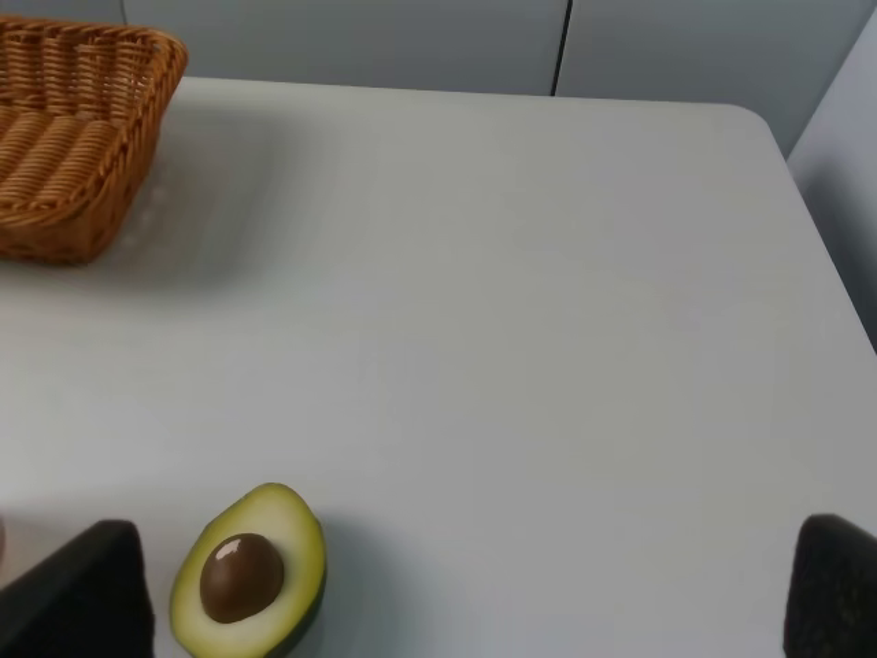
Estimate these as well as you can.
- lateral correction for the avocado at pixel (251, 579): left
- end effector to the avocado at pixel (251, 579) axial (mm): 174
